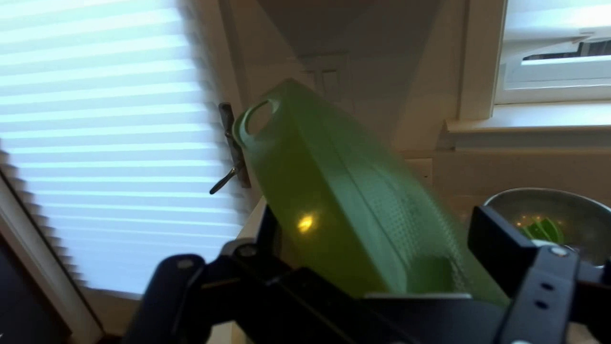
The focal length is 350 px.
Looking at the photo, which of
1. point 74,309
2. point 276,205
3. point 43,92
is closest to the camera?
point 276,205

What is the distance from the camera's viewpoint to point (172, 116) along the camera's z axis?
0.871m

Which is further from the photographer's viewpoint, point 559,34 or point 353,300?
point 559,34

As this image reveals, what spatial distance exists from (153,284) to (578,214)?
0.652 meters

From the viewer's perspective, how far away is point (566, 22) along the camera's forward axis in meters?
0.571

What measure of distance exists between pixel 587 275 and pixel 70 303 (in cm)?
176.4

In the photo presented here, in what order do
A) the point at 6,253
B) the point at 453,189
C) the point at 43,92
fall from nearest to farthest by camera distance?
the point at 453,189 → the point at 43,92 → the point at 6,253

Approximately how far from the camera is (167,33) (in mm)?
759

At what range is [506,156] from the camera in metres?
0.654

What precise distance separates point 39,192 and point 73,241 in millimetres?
213

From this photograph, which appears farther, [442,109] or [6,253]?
[6,253]

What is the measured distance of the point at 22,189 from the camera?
1.168 m

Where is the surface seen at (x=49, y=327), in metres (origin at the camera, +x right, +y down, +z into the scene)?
(-1.040, 0.623, 1.412)

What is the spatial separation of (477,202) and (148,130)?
0.800 meters

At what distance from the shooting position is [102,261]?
127.8 cm

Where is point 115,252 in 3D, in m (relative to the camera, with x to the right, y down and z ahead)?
(-0.675, 0.280, 1.230)

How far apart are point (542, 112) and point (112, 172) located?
107.7cm

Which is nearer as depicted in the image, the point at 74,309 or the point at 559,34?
the point at 559,34

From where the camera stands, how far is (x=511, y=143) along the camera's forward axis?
2.112 ft

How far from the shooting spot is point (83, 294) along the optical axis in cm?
146.8

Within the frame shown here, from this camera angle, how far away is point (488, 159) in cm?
66.6

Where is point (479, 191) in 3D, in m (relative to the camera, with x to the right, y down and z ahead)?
(0.344, 0.036, 0.703)

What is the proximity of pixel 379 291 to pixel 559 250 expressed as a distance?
0.063m
